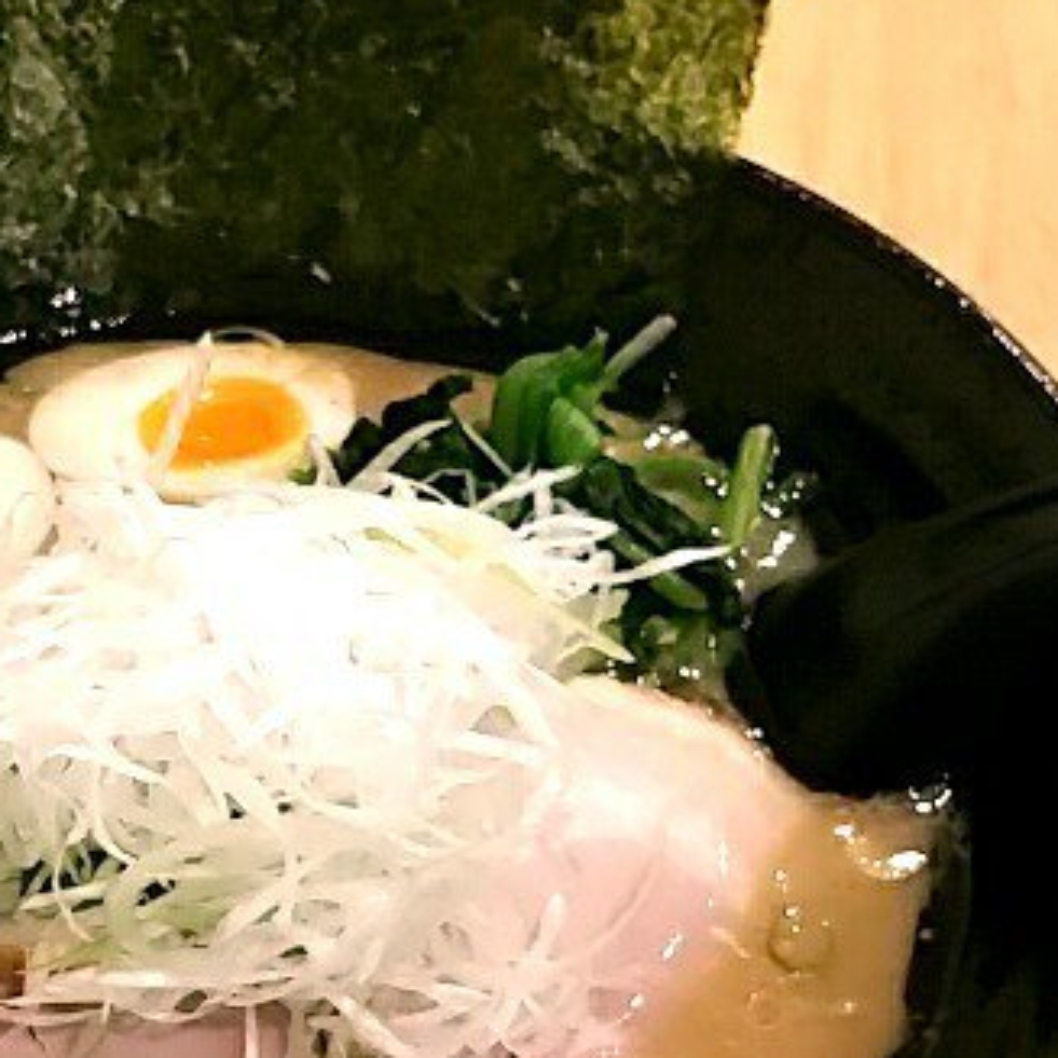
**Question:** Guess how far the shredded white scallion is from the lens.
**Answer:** 42.4 centimetres

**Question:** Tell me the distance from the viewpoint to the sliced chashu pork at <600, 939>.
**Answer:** 42.5 centimetres

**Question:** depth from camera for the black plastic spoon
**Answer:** 41.2 centimetres

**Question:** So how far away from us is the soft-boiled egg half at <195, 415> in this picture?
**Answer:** 49.3 centimetres

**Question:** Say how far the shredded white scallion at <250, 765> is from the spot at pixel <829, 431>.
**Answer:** 10.5 centimetres

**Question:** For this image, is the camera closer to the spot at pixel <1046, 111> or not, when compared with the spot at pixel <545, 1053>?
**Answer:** no

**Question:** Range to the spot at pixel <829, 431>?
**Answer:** 46.6 centimetres

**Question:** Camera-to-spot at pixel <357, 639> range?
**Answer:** 43.4 centimetres

